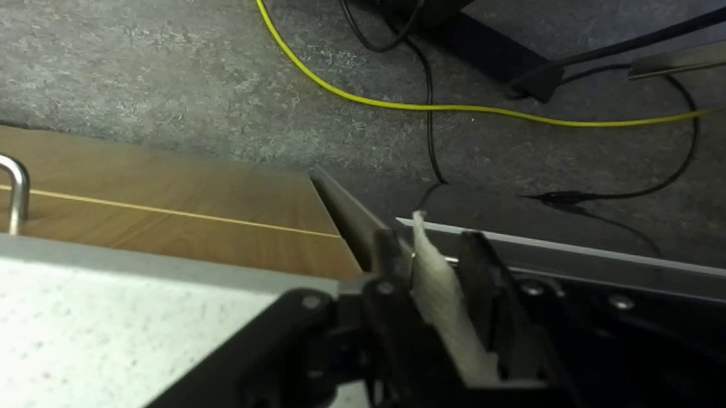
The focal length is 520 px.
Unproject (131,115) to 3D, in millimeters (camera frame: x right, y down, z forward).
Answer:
(-414, -159, 903)

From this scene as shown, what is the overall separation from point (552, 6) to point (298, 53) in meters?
0.48

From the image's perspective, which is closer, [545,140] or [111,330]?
[111,330]

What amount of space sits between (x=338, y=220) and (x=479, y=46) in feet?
2.05

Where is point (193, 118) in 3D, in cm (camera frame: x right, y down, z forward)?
(-30.6, -15.4, 91.9)

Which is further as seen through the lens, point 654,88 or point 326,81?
point 654,88

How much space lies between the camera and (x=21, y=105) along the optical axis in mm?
877

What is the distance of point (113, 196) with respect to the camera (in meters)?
0.34

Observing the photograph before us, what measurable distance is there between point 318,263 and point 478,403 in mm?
180

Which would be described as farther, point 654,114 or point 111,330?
point 654,114

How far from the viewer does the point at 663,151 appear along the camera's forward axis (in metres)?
1.06

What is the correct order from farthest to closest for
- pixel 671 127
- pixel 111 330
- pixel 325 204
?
pixel 671 127
pixel 325 204
pixel 111 330

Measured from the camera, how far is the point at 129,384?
15.3cm

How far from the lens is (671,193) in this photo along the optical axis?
42.59 inches

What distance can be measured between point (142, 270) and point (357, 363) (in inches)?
2.95

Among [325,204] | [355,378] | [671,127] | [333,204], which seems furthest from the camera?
[671,127]

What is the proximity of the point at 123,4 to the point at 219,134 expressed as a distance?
0.903 feet

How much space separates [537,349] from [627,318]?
2.8 centimetres

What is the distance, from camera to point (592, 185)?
3.453 feet

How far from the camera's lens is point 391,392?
9.3cm

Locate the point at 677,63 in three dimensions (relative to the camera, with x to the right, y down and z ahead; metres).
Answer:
(0.240, -0.108, 0.412)

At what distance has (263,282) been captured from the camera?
0.535 ft

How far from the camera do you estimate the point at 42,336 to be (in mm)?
147
